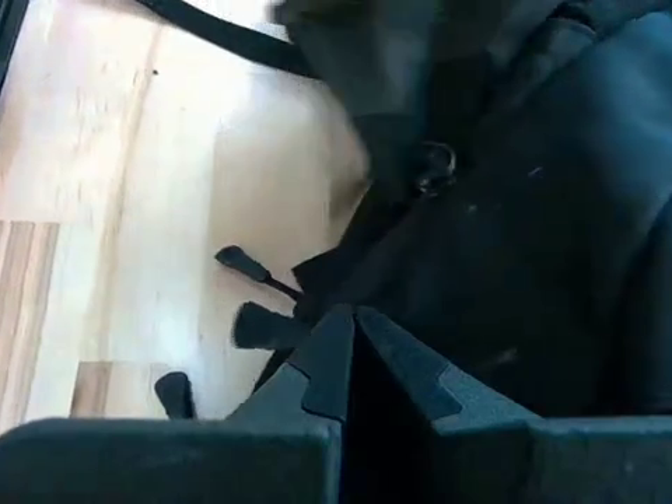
Q: Along the viewing direction, how far away is the surface at (132,137)? Tell me briefly.
A: Around 0.221 m.
Q: How much greater is the camera distance to the surface at (98,191) than to the surface at (24,410)? Answer in a sentence.
A: The surface at (98,191) sits 0.037 m further back.
Q: How far into the scene is the surface at (38,262), counting from the camera? Tell me briefly.
A: Approximately 0.192 m.
Q: What's the depth of the surface at (107,119) in this frame? Tell me briefly.
A: 0.223 m.
Q: Distance of the surface at (136,349) from the lens? Answer in a sentence.
A: I'd estimate 0.186 m.
Q: Kindly provide the distance between the surface at (98,191) and the surface at (132,137). Tell me briefly.
A: Best guess: 0.032 m.
Q: How far does the surface at (83,199) lie from the point of view of this shot? Tell me briefly.
A: About 0.206 m from the camera.
